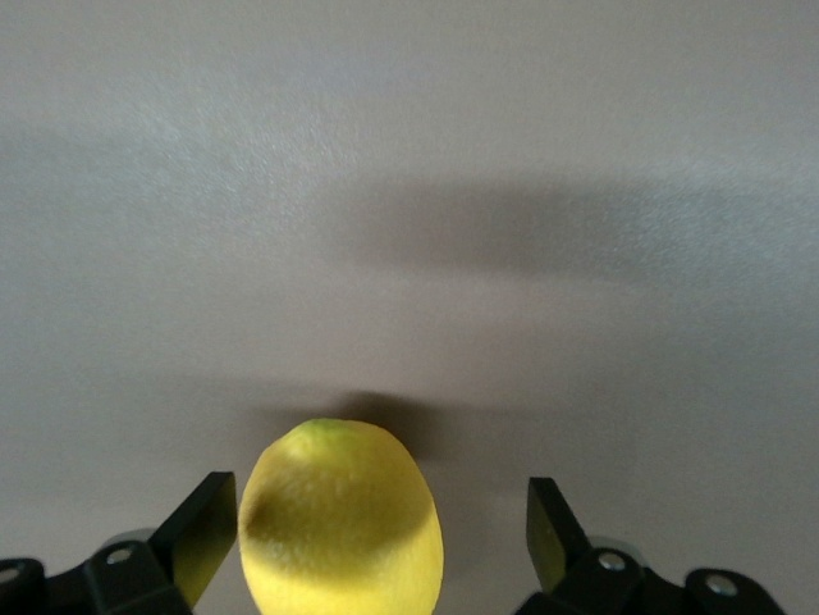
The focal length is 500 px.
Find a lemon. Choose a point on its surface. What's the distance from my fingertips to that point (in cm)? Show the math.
Where the fingertips would meet: pixel (382, 500), depth ≈ 16.4 cm
Lemon: pixel (339, 528), depth ≈ 13.7 cm
Ahead = object depth - fingertip depth = 13.7 - 16.4 = -2.7 cm
Right of the fingertips ≈ -1.0 cm
Down from the fingertips ≈ -0.3 cm
Straight-line distance = sqrt(ahead^2 + right^2 + down^2) = sqrt((-2.7)^2 + (-1.0)^2 + (-0.3)^2) = 2.9 cm
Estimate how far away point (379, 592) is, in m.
0.137
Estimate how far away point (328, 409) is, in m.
0.190
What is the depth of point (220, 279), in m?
0.180
